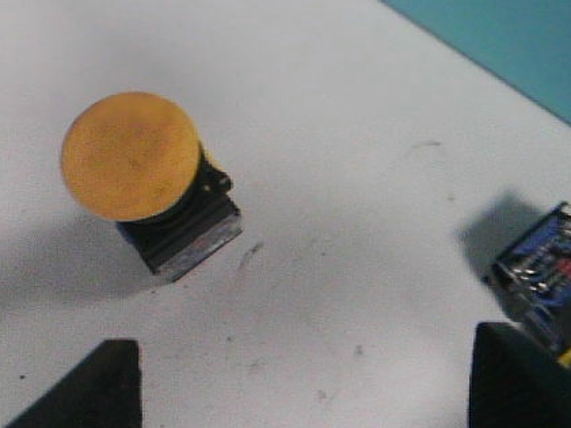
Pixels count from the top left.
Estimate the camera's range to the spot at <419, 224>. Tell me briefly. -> Measured from the camera, the spot at <419, 224> is 26.6 cm away.
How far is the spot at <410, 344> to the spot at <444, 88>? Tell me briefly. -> Between the spot at <410, 344> and the spot at <444, 88>, the distance is 10.7 cm.
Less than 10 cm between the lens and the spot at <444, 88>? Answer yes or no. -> No
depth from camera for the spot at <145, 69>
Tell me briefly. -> The camera sees the spot at <145, 69> at a depth of 29.4 cm.
